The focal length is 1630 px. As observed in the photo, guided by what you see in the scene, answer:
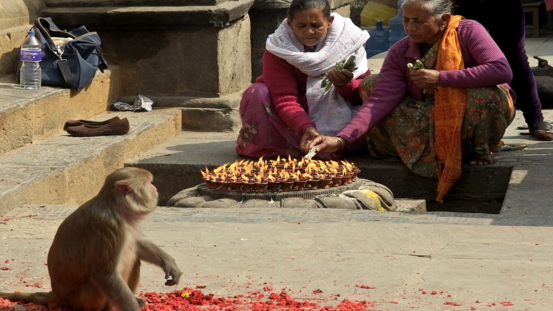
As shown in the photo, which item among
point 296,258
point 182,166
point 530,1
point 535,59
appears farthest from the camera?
point 530,1

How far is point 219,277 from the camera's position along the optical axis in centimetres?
653

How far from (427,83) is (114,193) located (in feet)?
16.1

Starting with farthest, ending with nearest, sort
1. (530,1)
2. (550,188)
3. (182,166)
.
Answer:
1. (530,1)
2. (182,166)
3. (550,188)

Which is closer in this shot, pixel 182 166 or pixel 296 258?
pixel 296 258

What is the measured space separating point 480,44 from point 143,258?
480 cm

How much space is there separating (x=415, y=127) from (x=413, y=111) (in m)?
0.10

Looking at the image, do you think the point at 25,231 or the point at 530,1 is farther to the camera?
the point at 530,1

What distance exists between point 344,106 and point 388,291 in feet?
16.8

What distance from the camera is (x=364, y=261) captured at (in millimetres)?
6859

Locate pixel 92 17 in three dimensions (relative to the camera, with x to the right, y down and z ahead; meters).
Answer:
(-1.52, -1.14, 13.44)

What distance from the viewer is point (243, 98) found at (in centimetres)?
1152

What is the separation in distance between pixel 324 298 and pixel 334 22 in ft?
18.0

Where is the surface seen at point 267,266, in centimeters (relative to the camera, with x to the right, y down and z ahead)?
(-4, 46, 676)

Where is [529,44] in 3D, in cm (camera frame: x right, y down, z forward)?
(398, -175, 2558)

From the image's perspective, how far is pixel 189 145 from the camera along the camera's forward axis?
12.8 meters

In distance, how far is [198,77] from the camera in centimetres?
1366

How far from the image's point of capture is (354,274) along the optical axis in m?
6.52

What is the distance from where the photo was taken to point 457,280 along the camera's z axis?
630 cm

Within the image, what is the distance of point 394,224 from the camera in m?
7.93

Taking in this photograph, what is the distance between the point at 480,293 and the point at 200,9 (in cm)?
752

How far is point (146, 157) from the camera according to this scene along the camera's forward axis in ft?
39.1

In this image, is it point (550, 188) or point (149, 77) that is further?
point (149, 77)
